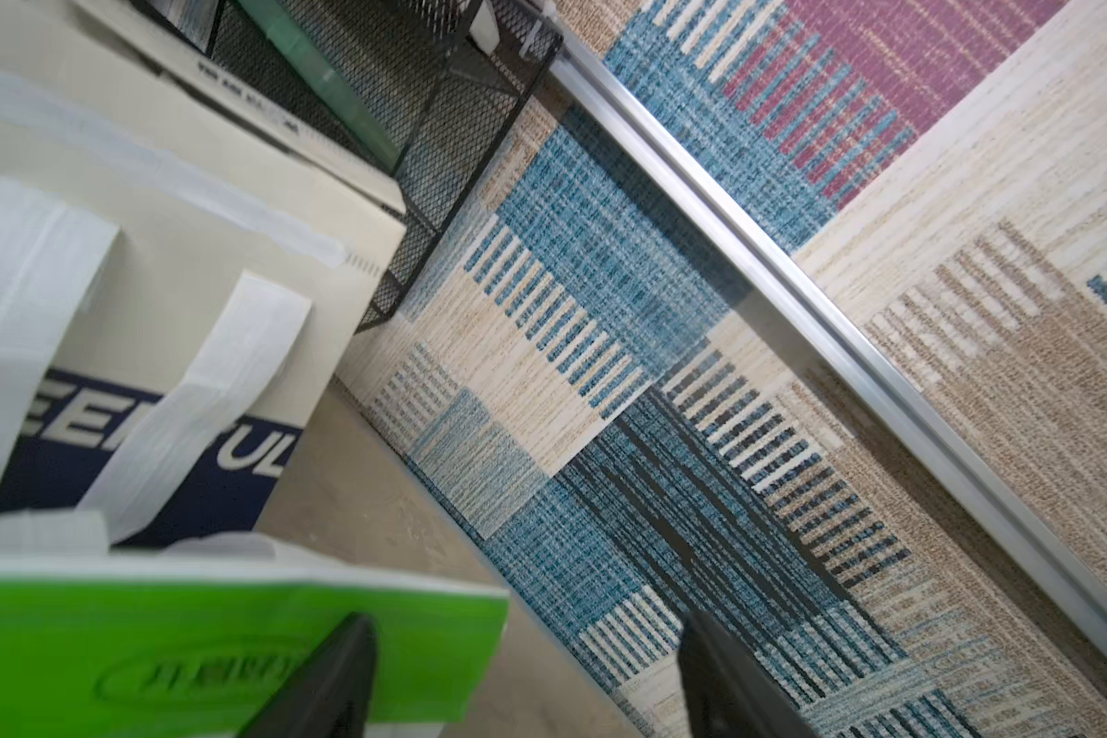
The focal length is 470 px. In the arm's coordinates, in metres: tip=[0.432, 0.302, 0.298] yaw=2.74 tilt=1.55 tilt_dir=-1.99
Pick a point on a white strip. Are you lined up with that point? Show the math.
White strip: at (257, 326)
Going straight down, the gripper lands at: (428, 728)
Gap right in the image ≈ -0.092 m
Gap up in the image ≈ 0.094 m
Image right, in the arm's axes = (cos(yaw), sin(yaw)) = (cos(2.74), sin(2.74)) = (-0.920, 0.391)
Image up, in the arm's axes = (-sin(yaw), cos(yaw)) = (-0.391, -0.920)
Move = gap right · image right + gap up · image up = -0.092 · (-0.920, 0.391) + 0.094 · (-0.391, -0.920) = (0.048, -0.122) m
Goal = tip + move = (0.432, 0.302) + (0.048, -0.122) = (0.480, 0.180) m
Distance to move = √(0.048² + (-0.122)²) = 0.131 m
Lined up (within 0.02 m)? 0.131 ≥ 0.02, so no
